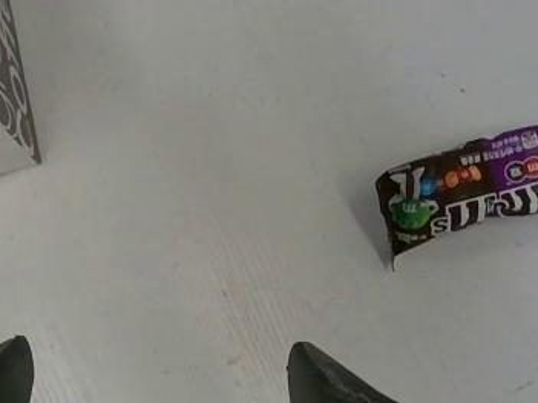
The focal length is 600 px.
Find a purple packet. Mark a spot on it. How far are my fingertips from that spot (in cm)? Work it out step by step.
Where the fingertips would meet: pixel (158, 356), depth ≈ 14.9 cm
Purple packet: pixel (515, 173), depth ≈ 33.3 cm
Ahead = object depth − fingertip depth = 33.3 − 14.9 = 18.4 cm
Right of the fingertips ≈ 19.2 cm
Down from the fingertips ≈ -8.1 cm
Distance = √(ahead² + right² + down²) = √(18.4² + 19.2² + (-8.1)²) = 27.8 cm
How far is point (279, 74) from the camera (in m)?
0.370
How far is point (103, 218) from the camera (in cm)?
36.5
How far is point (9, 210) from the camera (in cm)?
36.6
